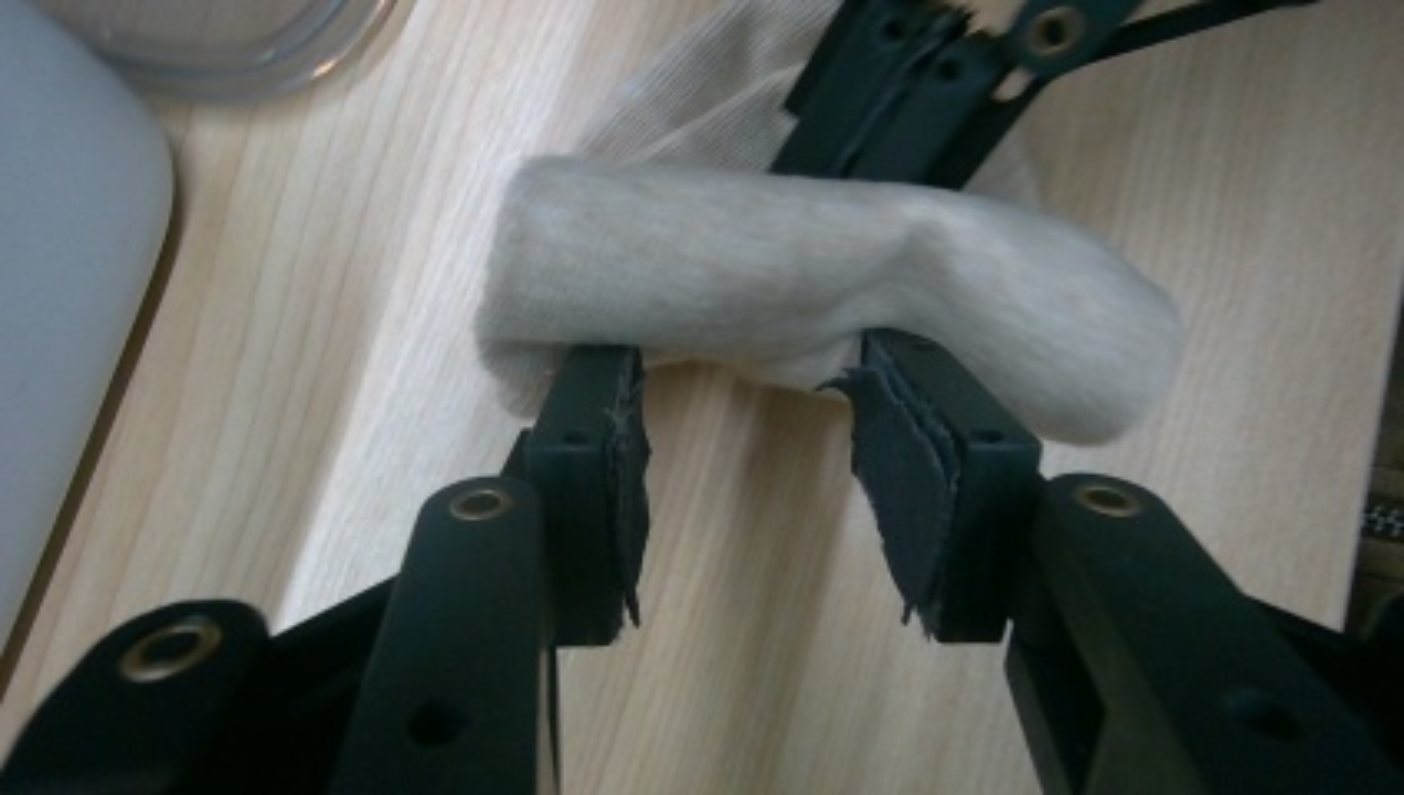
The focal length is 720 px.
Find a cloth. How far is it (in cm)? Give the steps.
Position in the image: (693, 256)
Opposite edges: (507, 198), (1079, 229)
Apparent size = sqrt((1079 - 507)**2 + (229 - 198)**2) = 573 px
True size ~ 6.3 cm
Depth = focal length * true size / apparent size = 720 * 6.3 / 573 = 7.9 cm
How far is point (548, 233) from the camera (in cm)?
7.8
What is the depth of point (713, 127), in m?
0.121
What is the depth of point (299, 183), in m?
0.144
